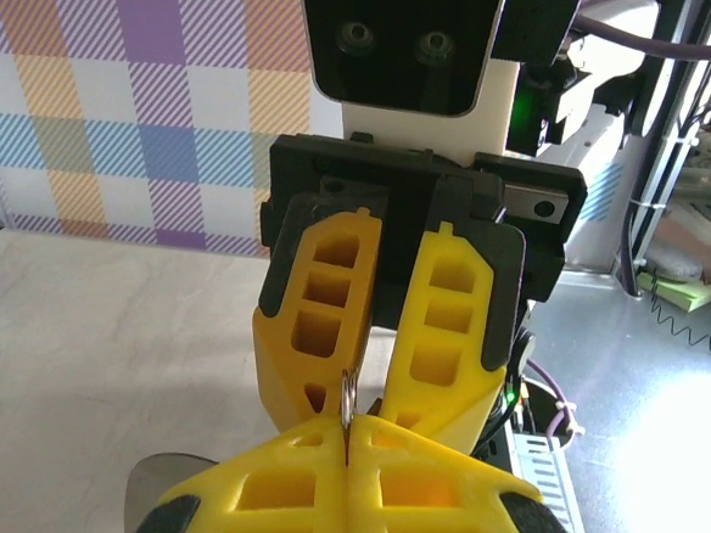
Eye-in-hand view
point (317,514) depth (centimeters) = 6.1
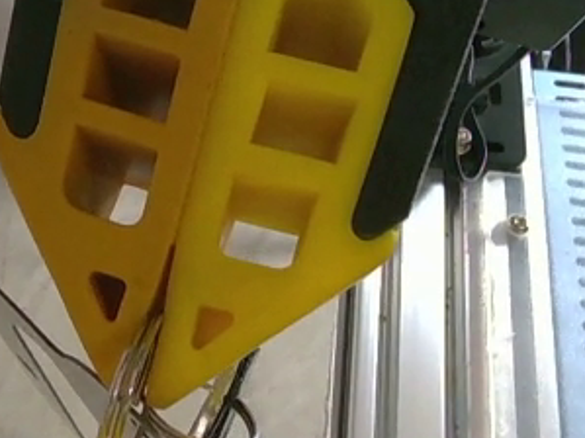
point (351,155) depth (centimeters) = 8.8
